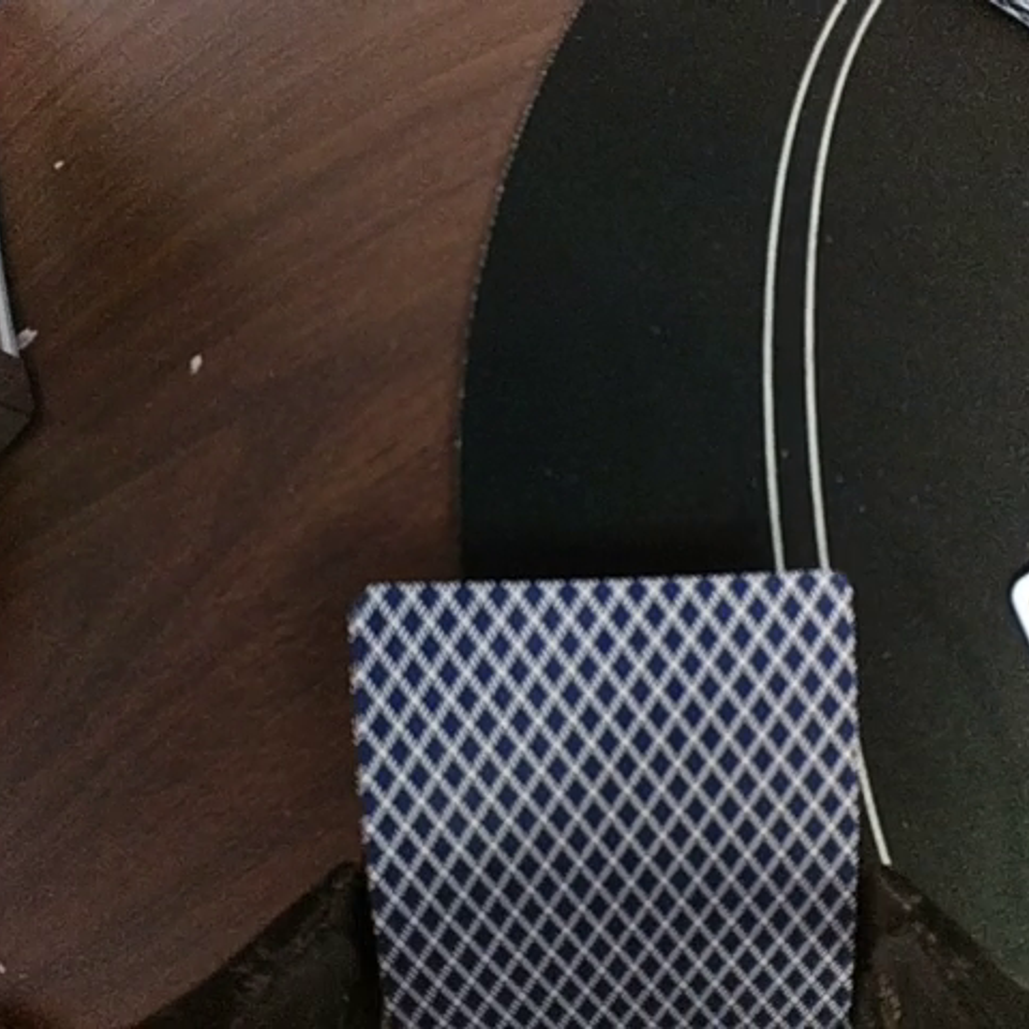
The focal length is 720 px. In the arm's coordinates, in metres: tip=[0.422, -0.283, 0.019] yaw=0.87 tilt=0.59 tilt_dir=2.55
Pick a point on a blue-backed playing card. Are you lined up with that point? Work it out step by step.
Blue-backed playing card: pixel (601, 794)
Going straight down, the gripper lands at: (615, 910)
Gap right in the image: about 0.000 m
Gap up in the image: about 0.021 m
Image right, in the arm's axes = (cos(yaw), sin(yaw)) = (cos(0.87), sin(0.87)) = (0.645, 0.764)
Image up, in the arm's axes = (-sin(yaw), cos(yaw)) = (-0.764, 0.645)
Move = gap right * image right + gap up * image up = 0.000 * (0.645, 0.764) + 0.021 * (-0.764, 0.645) = (-0.016, 0.014) m
Target = tip + move = (0.422, -0.283) + (-0.016, 0.014) = (0.406, -0.269) m
Length of the move = sqrt((-0.016)^2 + 0.014^2) = 0.021 m
Lined up (within 0.02 m)? 0.021 >= 0.02, so no
